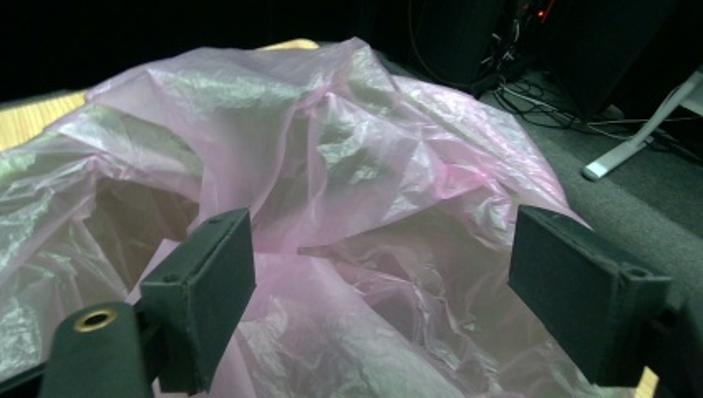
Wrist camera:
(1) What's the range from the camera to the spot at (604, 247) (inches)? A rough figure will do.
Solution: About 3 in from the camera.
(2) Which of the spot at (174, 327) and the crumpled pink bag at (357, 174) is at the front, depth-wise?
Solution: It's the spot at (174, 327).
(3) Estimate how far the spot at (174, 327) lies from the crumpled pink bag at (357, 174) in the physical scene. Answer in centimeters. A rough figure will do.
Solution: That's roughly 8 cm.
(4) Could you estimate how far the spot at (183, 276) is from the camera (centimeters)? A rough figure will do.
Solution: 6 cm, roughly.
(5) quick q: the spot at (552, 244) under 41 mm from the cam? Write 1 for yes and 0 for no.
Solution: 0
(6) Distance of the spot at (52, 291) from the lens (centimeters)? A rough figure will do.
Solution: It's about 11 cm away.
